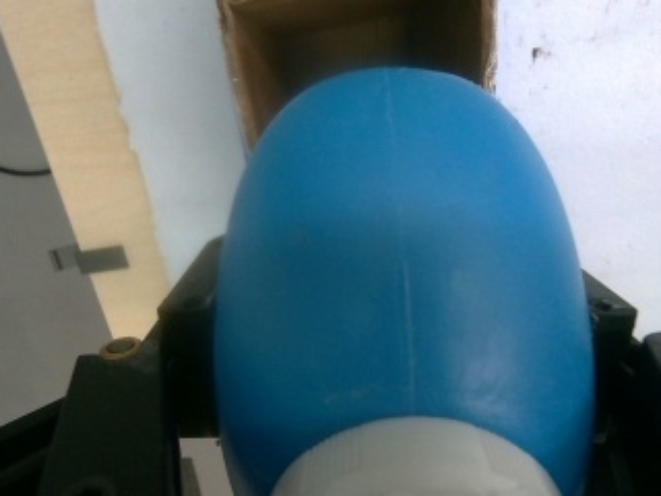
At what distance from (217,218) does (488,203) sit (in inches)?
12.49

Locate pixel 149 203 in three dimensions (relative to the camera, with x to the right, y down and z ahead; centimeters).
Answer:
(-15.0, -3.7, 37.1)

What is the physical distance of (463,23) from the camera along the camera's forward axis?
0.19 meters

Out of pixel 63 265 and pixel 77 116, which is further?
pixel 63 265

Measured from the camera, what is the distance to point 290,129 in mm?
82

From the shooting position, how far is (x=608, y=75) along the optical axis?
12.55 inches

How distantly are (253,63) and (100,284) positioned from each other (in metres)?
0.29

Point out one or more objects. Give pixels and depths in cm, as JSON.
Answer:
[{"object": "box", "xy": [348, 42], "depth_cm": 31.1}, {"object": "bottle", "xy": [399, 280], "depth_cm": 6.6}]

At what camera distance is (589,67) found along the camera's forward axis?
31.7cm

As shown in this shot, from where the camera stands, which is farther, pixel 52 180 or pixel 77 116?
pixel 52 180

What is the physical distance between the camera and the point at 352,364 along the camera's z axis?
63mm

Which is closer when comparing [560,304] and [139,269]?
[560,304]

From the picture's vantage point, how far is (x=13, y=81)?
94.7 centimetres

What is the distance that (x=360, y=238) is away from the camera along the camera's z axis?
6.8 centimetres

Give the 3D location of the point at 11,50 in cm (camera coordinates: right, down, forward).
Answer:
(-24.4, -15.1, 34.0)

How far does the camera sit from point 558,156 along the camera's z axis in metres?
0.34

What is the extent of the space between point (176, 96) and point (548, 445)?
0.34 m
